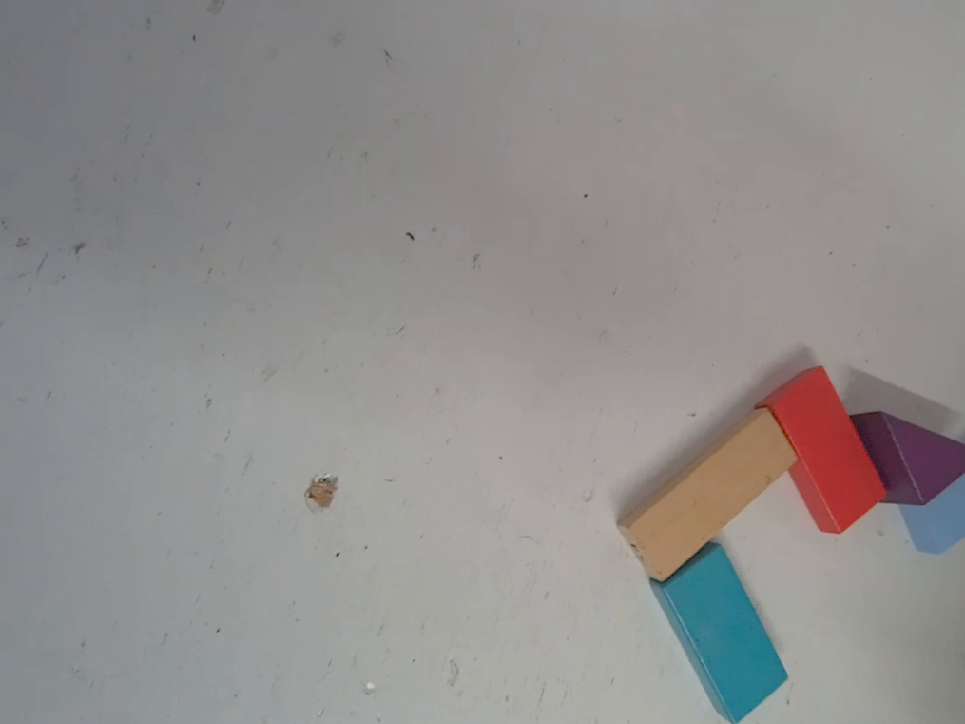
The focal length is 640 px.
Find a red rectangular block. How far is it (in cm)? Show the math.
Pixel: (837, 478)
Opposite edges: (787, 383), (857, 518)
Size in pixels = √((857 − 787)² + (518 − 383)²) = 152 px
Real size ≈ 6.1 cm
Depth = focal length × real size / size in pixels = 640 × 6.1 / 152 = 25.7 cm
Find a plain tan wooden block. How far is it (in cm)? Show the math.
Pixel: (723, 481)
Opposite edges: (638, 555), (783, 433)
Size in pixels = √((783 − 638)² + (555 − 433)²) = 189 px
Real size ≈ 7.7 cm
Depth = focal length × real size / size in pixels = 640 × 7.7 / 189 = 26.1 cm
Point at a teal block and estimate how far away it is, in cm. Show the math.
Pixel: (704, 596)
Opposite edges: (685, 563), (759, 703)
Size in pixels = √((759 − 685)² + (703 − 563)²) = 158 px
Real size ≈ 6.0 cm
Depth = focal length × real size / size in pixels = 640 × 6.0 / 158 = 24.3 cm
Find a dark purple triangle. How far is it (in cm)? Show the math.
Pixel: (919, 461)
Opposite edges: (892, 502), (922, 427)
Size in pixels = √((922 − 892)² + (502 − 427)²) = 81 px
Real size ≈ 3.3 cm
Depth = focal length × real size / size in pixels = 640 × 3.3 / 81 = 26.1 cm
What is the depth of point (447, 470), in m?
0.24
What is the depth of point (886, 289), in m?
0.31
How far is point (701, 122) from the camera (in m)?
0.28
